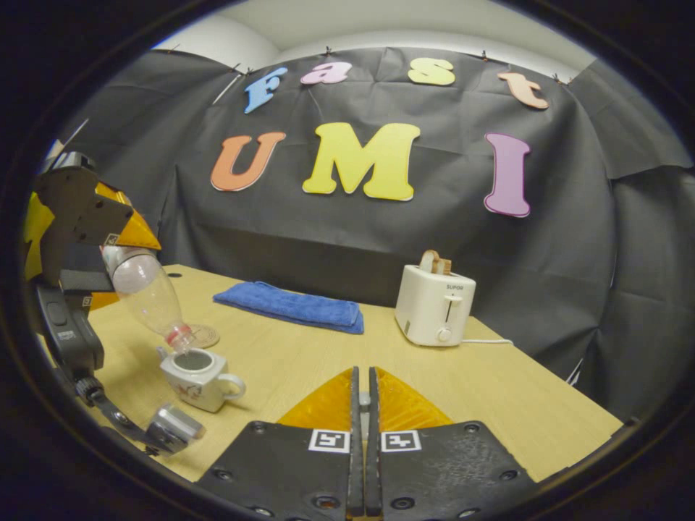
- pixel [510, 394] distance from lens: 0.244 m.
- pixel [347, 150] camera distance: 0.679 m.
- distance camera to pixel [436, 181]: 0.611 m.
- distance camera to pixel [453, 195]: 0.596 m.
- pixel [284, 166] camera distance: 0.740 m.
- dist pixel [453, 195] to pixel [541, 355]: 0.652 m.
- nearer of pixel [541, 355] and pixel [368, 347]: Pixel [368, 347].
